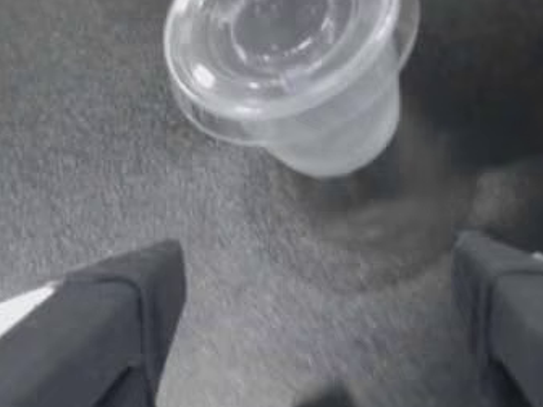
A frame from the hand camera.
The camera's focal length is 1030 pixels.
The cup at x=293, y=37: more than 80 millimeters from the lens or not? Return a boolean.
True
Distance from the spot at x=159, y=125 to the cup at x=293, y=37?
72 millimeters.
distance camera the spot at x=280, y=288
182 millimeters.
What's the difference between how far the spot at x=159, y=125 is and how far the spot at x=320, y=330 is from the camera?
41 millimeters.
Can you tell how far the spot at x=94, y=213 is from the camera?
208 millimeters.
